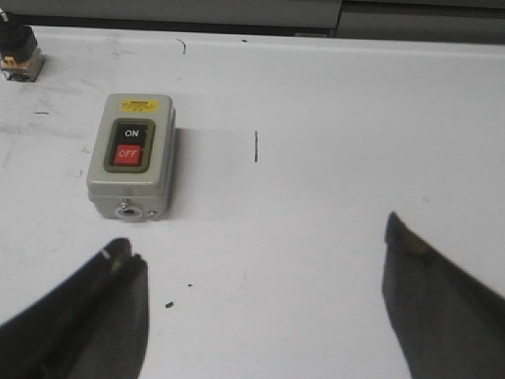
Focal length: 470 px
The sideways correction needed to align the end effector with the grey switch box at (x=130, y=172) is 96mm to the left.
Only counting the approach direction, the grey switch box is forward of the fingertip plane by 217mm.
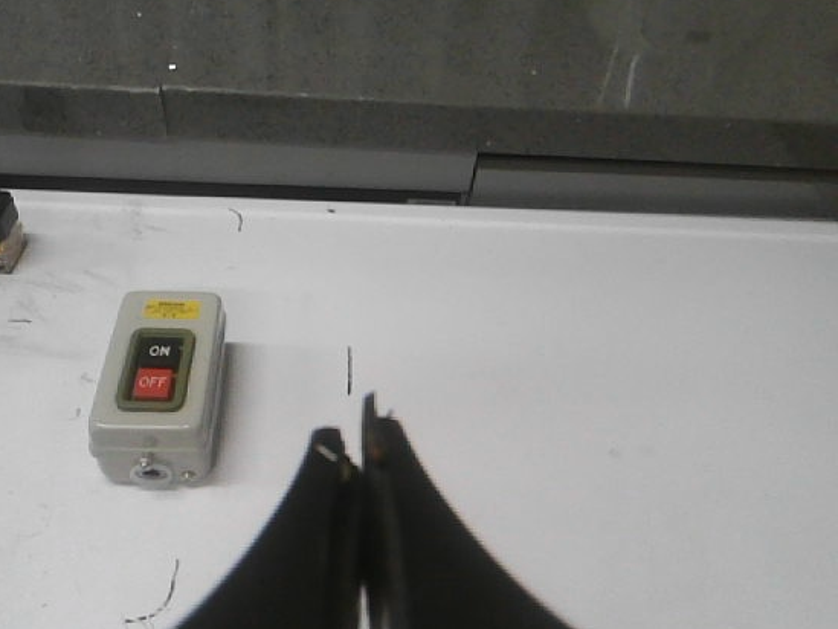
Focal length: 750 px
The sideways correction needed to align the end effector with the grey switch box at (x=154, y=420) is 96mm to the left.
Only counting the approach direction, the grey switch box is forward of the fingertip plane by 215mm.
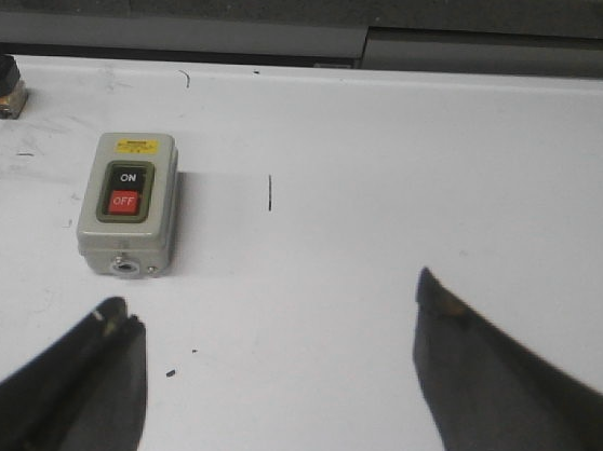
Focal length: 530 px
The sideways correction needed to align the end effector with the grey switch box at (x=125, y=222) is 96mm to the left.
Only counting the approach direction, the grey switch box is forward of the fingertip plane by 217mm.
